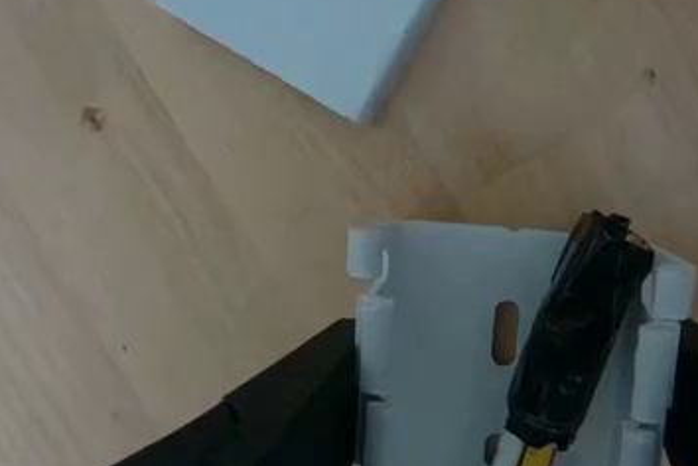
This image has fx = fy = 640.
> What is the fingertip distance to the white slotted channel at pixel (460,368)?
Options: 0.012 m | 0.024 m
0.012 m
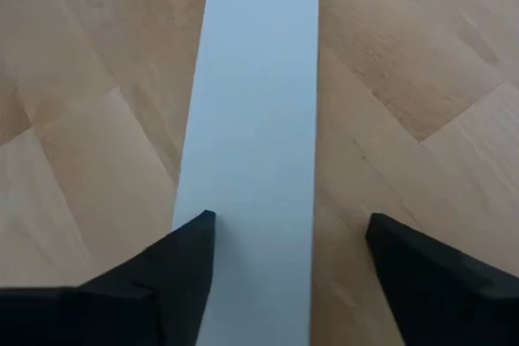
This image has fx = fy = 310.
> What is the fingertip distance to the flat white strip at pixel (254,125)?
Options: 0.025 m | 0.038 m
0.038 m
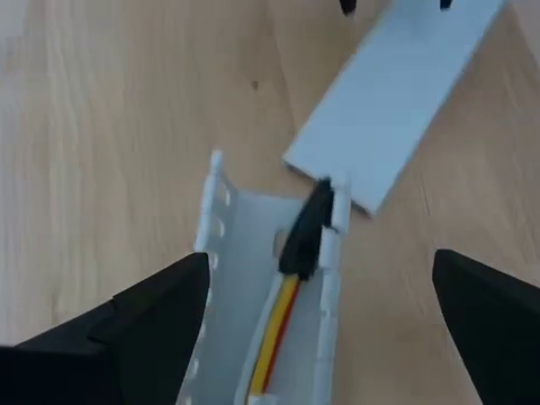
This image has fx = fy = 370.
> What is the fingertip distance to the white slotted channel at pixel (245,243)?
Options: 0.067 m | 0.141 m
0.067 m
